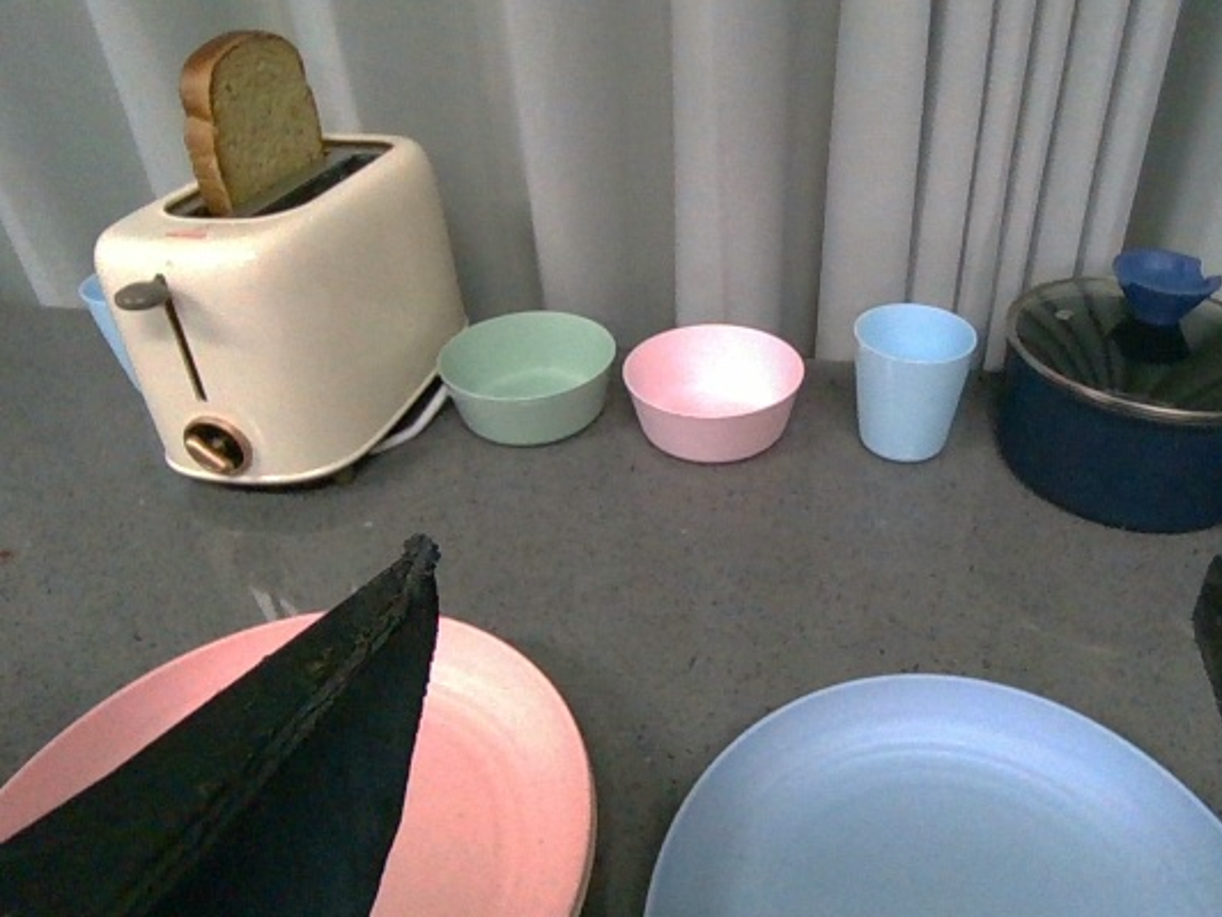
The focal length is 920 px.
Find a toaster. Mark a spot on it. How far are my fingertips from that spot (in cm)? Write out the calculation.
Where the fingertips would meet: pixel (807, 582), depth ≈ 10.0 cm
Toaster: pixel (283, 325), depth ≈ 48.8 cm
Forward = object depth - fingertip depth = 48.8 - 10.0 = 38.8 cm
Right of the fingertips ≈ -25.0 cm
Down from the fingertips ≈ -5.0 cm
Total distance = sqrt(forward^2 + right^2 + down^2) = sqrt(38.8^2 + (-25.0)^2 + (-5.0)^2) = 46.4 cm
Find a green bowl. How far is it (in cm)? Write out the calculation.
Position in the image: (522, 375)
Edge pixels: (442, 378), (607, 378)
Span in pixels = 607 - 442 = 165 px
True span ≈ 11.0 cm
Depth = focal length * true span / span in pixels = 920 * 11.0 / 165 = 61.3 cm
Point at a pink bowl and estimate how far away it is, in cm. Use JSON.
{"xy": [713, 387], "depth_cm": 63.3}
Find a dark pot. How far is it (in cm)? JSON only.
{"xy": [1145, 398], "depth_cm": 48.6}
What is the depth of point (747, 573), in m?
0.49
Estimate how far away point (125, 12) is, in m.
0.60
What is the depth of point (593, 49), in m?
0.60
